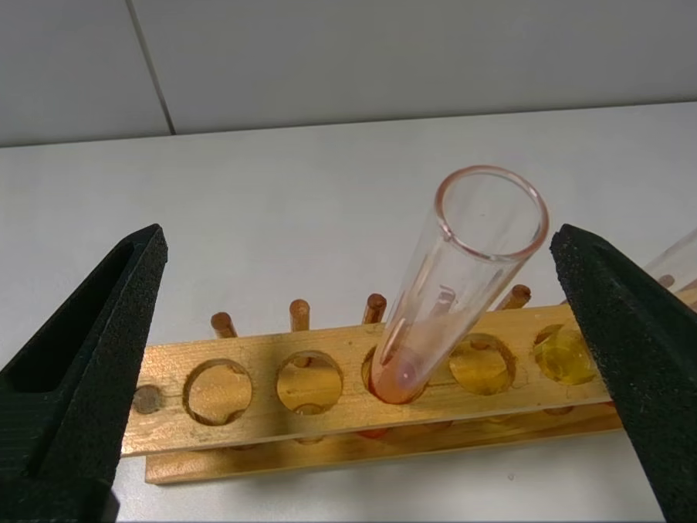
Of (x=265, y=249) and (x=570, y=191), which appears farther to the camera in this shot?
(x=570, y=191)

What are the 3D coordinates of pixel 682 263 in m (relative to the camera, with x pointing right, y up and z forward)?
(0.081, 0.000, 0.125)

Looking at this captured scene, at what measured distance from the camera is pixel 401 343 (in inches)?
5.00

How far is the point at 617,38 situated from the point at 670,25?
3.1 centimetres

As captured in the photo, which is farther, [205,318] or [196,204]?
[196,204]

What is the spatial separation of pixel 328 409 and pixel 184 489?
10.7cm

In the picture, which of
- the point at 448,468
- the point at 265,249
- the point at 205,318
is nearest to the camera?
the point at 448,468

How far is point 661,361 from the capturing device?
0.278ft

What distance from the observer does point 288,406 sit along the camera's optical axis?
0.549 feet

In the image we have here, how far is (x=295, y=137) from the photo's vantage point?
1.115ft

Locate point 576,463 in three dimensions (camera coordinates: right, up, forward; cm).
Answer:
(11.1, -9.8, 24.8)

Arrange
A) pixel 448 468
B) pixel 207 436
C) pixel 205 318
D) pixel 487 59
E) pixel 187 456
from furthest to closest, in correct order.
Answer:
pixel 487 59
pixel 205 318
pixel 448 468
pixel 187 456
pixel 207 436

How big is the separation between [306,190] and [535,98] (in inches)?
7.00

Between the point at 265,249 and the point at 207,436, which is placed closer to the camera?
the point at 207,436

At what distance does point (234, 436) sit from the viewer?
15.8cm

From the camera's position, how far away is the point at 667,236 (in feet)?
1.036

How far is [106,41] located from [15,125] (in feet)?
0.321

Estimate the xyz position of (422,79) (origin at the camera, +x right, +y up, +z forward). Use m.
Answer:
(0.048, 0.120, 0.329)

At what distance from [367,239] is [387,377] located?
6.27 inches

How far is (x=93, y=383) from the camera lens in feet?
0.258

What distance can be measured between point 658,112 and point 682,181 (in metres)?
0.064

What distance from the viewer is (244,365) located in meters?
0.168

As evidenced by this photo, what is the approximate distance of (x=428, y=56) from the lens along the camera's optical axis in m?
0.313
